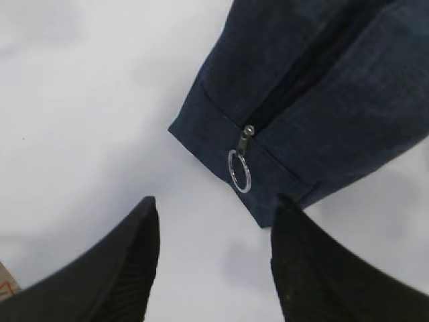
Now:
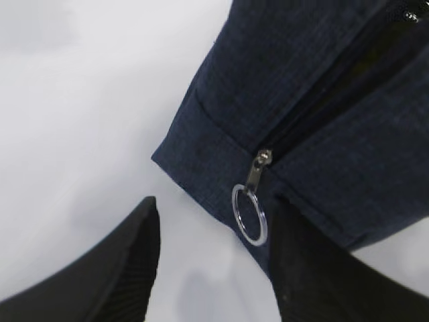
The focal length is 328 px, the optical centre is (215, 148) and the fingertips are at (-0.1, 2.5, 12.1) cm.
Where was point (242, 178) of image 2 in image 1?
[234, 145]
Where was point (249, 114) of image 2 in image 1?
[238, 100]
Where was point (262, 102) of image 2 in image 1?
[247, 93]
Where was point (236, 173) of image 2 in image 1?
[230, 141]
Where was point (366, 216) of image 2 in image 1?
[316, 170]
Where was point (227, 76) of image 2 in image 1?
[223, 74]
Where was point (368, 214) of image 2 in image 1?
[317, 168]
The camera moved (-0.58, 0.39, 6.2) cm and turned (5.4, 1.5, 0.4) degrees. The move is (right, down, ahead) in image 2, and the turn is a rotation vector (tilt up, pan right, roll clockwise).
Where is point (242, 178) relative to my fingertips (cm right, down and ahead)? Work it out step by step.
Same point in image 1: (234, 145)
Lens distortion: small
Without the rotation = (234, 145) rotated by (-5.4, -1.5, -0.4) degrees = (226, 176)
Parallax in x = 226 - 242 = -16 px
Pixels from centre = 226 - 215 = 11 px
Depth = (focal length · move right - pixels from centre · move ahead) / parallax = (328 · (-0.58) - 11 · 6.2) / (-16) = (-190.24 - 68.2) / (-16) = -258.44 / (-16) = 16.2 cm
Right of the camera = (x - centre x) · depth / focal length = (242 - 215) · 16.2 / 328 = 1.3 cm
Down from the camera = (y - centre y) · depth / focal length = (178 - 148) · 16.2 / 328 = 1.5 cm
Offset = (right, down, depth) - fingertips = (1.3, 1.5, 16.2) - (-0.1, 2.5, 12.1) = (1.4, -1.0, 4.1) cm
Would closing now pinch that exact spot? no
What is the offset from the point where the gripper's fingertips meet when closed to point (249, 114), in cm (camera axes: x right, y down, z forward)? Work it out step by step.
Same point in image 1: (238, 100)
Lens distortion: small
Without the rotation = (238, 100) rotated by (-5.4, -1.5, -0.4) degrees = (229, 131)
Parallax in x = 229 - 249 = -20 px
Pixels from centre = 229 - 215 = 14 px
Depth = (focal length · move right - pixels from centre · move ahead) / parallax = (328 · (-0.58) - 14 · 6.2) / (-20) = (-190.24 - 86.8) / (-20) = -277.04 / (-20) = 13.9 cm
Right of the camera = (x - centre x) · depth / focal length = (249 - 215) · 13.9 / 328 = 1.4 cm
Down from the camera = (y - centre y) · depth / focal length = (114 - 148) · 13.9 / 328 = -1.4 cm
Offset = (right, down, depth) - fingertips = (1.4, -1.4, 13.9) - (-0.1, 2.5, 12.1) = (1.5, -3.9, 1.8) cm
Would closing now pinch that exact spot? no
